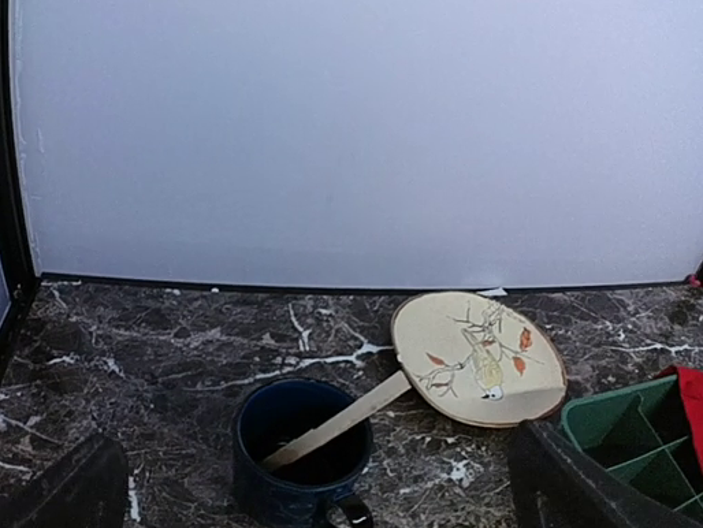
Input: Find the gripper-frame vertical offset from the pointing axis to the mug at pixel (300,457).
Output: Down by 7.4 inches
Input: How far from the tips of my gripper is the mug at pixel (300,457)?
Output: About 9.2 inches
